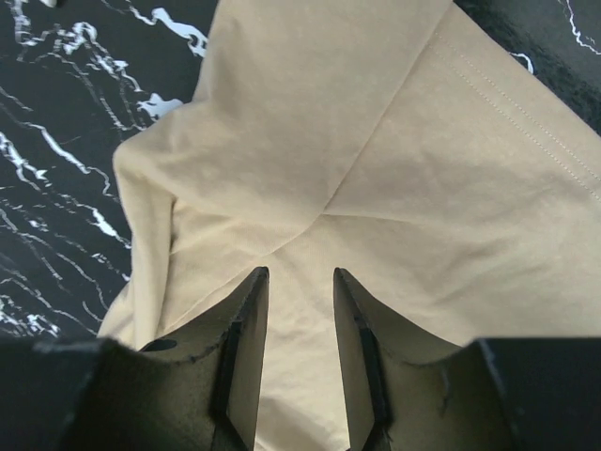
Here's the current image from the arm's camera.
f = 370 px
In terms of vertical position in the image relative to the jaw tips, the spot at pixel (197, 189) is further up.
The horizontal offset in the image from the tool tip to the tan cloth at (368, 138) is 4.1 centimetres right.
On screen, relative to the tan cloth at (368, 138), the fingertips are lower.
